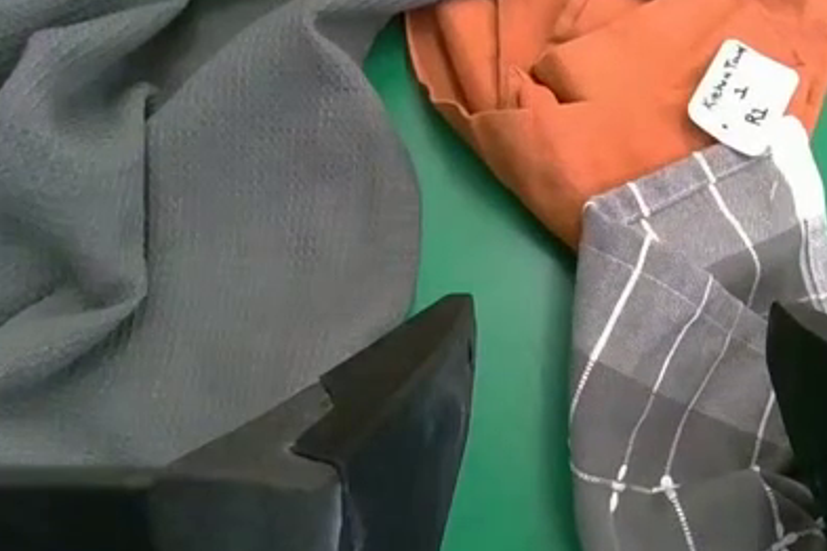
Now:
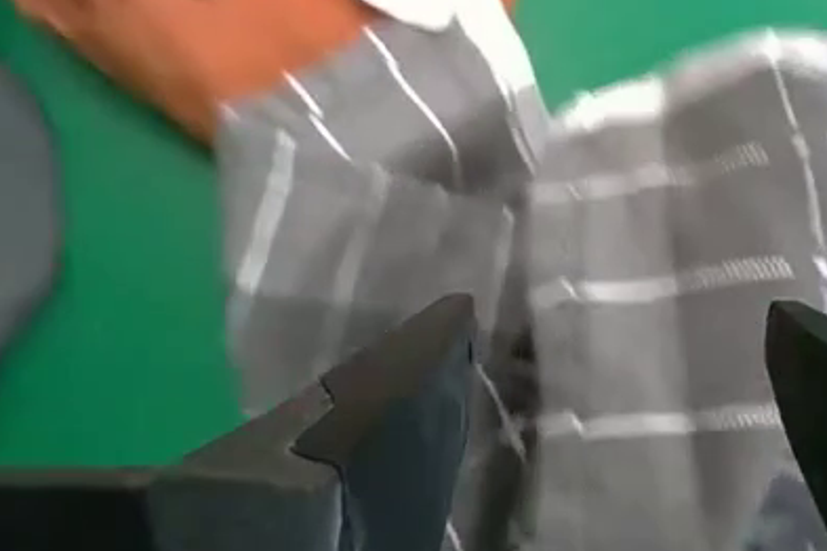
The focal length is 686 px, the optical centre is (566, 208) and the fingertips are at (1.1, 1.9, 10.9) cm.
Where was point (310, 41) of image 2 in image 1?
[650, 157]
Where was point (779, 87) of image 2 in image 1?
out of view
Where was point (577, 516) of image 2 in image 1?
out of view
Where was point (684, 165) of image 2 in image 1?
out of view
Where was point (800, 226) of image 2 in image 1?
out of view
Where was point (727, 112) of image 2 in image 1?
out of view
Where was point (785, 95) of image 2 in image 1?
out of view
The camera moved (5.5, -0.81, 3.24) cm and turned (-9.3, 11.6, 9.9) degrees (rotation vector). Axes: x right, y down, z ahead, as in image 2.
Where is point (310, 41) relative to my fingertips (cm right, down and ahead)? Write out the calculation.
Same point in image 1: (650, 157)
Lens distortion: small
With the camera's turn undone = (650, 157) rotated by (9.3, -11.6, -9.9) degrees = (491, 41)
Parallax in x = 491 − 310 = 181 px
Pixels from centre = 491 − 566 = -75 px
Depth = (focal length × move right − pixels from centre × move ahead) ÷ parallax = (686 × 5.5 − (-75) × 3.24) ÷ 181 = (3773 − (-243)) ÷ 181 = 4016 ÷ 181 = 22.2 cm
Right of the camera = (x − centre x) × depth ÷ focal length = (310 − 566) × 22.2 ÷ 686 = -8.3 cm
Down from the camera = (y − centre y) × depth ÷ focal length = (41 − 208) × 22.2 ÷ 686 = -5.4 cm
Offset = (right, down, depth) − fingertips = (-8.3, -5.4, 22.2) − (1.1, 1.9, 10.9) = (-9.4, -7.3, 11.3) cm
Is that point where the fingertips would close? no
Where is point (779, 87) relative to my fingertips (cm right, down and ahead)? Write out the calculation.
Same point in image 1: out of view, so can't triangulate
Depth by eye ≈ 17.0 cm
Right of the camera = (x − centre x) × depth ÷ focal length = (779 − 566) × 17.0 ÷ 686 = 5.3 cm
Down from the camera = (y − centre y) × depth ÷ focal length = (87 − 208) × 17.0 ÷ 686 = -3.0 cm
Offset = (right, down, depth) − fingertips = (5.3, -3.0, 17.0) − (1.1, 1.9, 10.9) = (4.2, -4.9, 6.1) cm
Is that point where the fingertips would close? no
